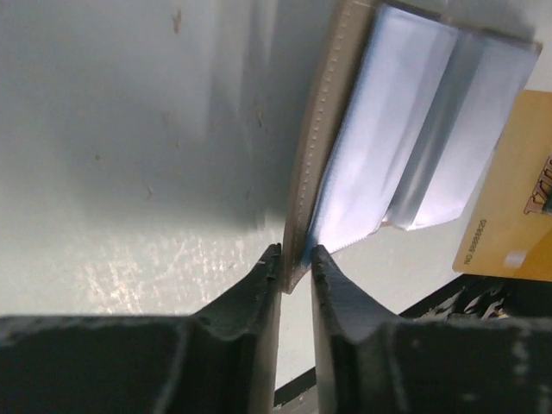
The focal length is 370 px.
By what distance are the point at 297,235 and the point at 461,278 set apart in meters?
0.257

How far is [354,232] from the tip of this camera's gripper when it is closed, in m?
0.025

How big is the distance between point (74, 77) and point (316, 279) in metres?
0.082

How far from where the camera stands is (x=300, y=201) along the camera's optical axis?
4.89 inches

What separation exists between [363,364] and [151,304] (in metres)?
0.116

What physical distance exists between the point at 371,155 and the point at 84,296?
0.108 m

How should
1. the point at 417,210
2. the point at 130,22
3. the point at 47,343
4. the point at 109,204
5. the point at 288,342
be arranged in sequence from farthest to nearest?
1. the point at 288,342
2. the point at 417,210
3. the point at 109,204
4. the point at 130,22
5. the point at 47,343

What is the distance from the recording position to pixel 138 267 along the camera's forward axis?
0.132m

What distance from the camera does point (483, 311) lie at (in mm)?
376

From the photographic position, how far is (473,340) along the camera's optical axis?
3.2cm

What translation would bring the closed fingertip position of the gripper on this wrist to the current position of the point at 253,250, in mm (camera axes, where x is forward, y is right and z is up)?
(10, -18, 1)

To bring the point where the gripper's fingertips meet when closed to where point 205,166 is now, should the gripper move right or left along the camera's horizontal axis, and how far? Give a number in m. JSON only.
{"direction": "left", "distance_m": 0.032}

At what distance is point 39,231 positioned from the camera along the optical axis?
0.355ft

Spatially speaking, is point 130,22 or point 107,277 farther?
point 107,277

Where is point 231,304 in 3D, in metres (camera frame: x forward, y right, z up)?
(0.089, -0.010, -0.023)

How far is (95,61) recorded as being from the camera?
0.306ft

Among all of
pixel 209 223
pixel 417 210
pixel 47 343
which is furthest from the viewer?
pixel 417 210

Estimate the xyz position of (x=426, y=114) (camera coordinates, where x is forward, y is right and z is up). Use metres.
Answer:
(0.134, 0.056, 0.034)

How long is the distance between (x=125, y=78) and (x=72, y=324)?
0.079 meters

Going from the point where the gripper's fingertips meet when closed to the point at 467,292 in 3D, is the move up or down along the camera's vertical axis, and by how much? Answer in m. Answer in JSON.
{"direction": "down", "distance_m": 0.062}

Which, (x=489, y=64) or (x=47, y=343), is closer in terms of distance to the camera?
(x=47, y=343)

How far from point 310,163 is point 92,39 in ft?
0.219

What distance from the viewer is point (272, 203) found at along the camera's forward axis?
15.0cm

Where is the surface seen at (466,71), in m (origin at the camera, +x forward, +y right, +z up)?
(0.129, 0.069, 0.049)

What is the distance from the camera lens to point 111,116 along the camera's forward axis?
102 millimetres

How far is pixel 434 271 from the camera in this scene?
28.1 cm
